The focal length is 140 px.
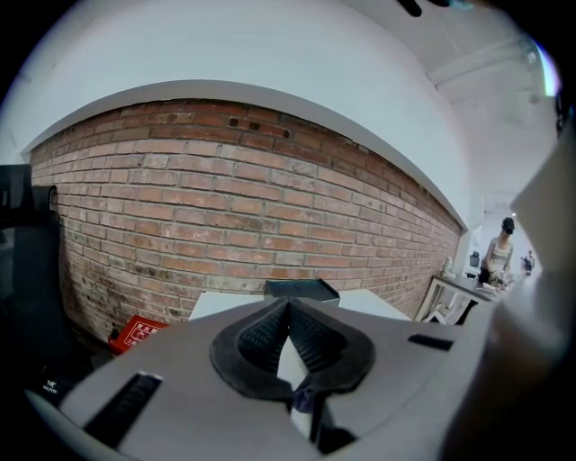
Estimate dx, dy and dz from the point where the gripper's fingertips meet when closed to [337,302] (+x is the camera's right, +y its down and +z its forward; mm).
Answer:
(168, 205, 326)

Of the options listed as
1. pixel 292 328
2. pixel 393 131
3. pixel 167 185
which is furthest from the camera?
pixel 393 131

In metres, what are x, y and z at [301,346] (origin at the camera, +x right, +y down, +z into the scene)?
(0.010, 0.087, 0.083)

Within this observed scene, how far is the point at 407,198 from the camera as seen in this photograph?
2.214ft

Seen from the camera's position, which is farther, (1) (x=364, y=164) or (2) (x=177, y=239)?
(1) (x=364, y=164)

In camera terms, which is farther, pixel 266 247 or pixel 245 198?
pixel 266 247

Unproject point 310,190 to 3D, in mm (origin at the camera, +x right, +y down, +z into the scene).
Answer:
(88, -154, 502)

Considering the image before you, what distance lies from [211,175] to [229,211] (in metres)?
0.138

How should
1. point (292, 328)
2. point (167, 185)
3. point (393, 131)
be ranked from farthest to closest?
point (393, 131)
point (167, 185)
point (292, 328)

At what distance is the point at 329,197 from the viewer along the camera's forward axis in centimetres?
52.7

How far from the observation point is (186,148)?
0.363 meters

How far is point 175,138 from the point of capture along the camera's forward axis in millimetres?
343

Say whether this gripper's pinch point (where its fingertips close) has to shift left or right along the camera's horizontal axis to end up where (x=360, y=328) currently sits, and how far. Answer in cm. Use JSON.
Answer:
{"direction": "right", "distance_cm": 3.0}

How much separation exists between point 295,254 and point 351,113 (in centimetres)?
55.0

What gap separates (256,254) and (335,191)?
1.307 ft

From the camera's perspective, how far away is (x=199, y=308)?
357mm

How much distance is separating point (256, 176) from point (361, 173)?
1.531 feet

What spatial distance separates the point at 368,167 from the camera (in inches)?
21.99

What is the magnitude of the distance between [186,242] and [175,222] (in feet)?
0.259

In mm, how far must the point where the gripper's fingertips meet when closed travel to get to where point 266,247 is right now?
389

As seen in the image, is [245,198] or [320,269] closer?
[245,198]

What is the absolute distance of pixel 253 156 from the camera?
42.9 cm

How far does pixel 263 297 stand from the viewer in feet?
1.646

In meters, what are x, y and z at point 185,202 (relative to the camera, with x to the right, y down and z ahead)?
(-0.345, -0.097, 0.392)

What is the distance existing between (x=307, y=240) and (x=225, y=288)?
369 mm

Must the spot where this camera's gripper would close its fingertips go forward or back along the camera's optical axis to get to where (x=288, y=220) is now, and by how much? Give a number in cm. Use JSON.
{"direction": "forward", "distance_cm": 38.7}

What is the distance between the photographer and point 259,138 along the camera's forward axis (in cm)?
42.3
